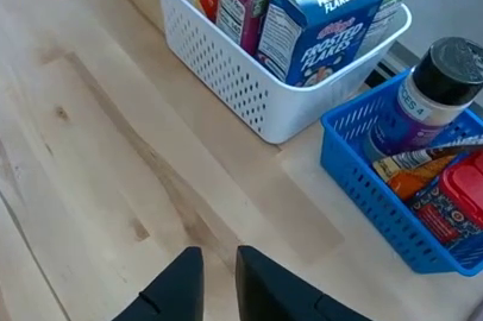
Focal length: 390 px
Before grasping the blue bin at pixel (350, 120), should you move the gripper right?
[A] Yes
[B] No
[A]
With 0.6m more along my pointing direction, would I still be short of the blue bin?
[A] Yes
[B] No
[B]
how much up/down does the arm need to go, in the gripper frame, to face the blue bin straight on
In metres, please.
Up 0.005m
